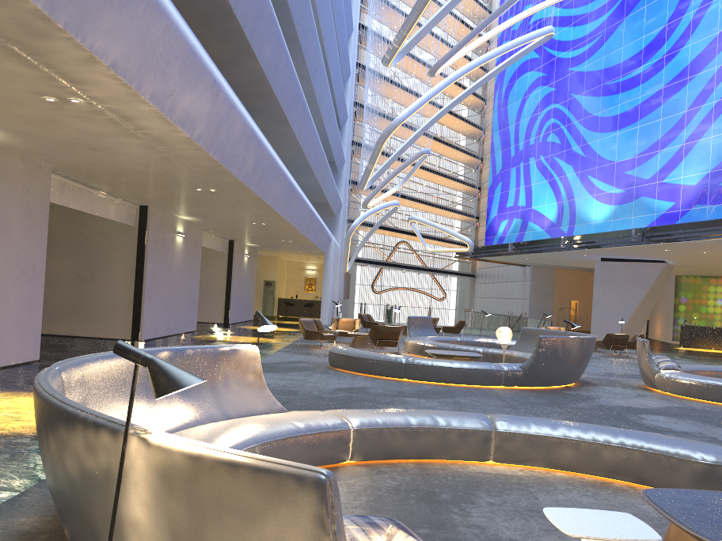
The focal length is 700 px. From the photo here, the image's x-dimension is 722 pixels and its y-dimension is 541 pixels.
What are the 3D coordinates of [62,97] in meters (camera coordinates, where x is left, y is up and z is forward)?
(3.26, 1.89, 7.65)

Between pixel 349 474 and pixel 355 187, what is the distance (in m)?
42.7

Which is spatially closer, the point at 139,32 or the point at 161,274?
the point at 139,32

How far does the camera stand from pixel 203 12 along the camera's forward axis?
1352cm

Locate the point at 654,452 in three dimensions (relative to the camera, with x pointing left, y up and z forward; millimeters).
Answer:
(-2443, -1522, 5863)

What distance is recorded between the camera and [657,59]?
29.2m

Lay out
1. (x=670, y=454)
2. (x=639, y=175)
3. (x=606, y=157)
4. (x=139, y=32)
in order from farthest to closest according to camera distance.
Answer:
(x=606, y=157)
(x=639, y=175)
(x=139, y=32)
(x=670, y=454)

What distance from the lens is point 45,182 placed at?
12071 millimetres

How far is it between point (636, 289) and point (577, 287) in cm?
1631

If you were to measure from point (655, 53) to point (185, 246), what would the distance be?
20887 mm

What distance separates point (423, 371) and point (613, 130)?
2311 cm

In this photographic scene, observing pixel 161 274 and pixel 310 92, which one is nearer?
pixel 161 274

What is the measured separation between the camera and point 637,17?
101ft

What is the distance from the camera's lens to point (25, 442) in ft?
20.2

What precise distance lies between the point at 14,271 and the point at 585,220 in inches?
1078

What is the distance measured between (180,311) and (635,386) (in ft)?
42.4

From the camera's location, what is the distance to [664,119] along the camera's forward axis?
93.5 ft

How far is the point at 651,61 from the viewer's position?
96.9 ft

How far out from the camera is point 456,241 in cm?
5882

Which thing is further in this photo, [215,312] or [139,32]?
[215,312]

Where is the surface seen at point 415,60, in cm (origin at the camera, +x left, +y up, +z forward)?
(-402, 1561, 5272)

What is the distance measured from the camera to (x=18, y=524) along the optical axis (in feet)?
13.4

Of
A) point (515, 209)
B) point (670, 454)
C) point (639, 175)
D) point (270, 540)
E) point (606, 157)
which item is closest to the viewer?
point (270, 540)
